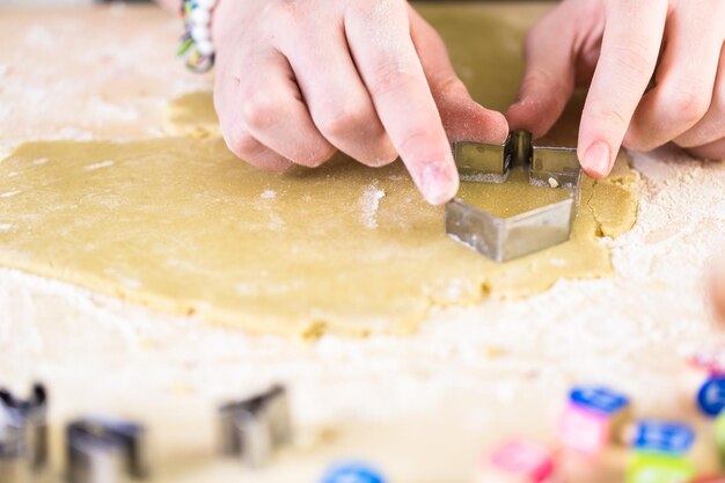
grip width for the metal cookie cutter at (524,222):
0.04 m
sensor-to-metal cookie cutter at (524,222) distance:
0.40 m
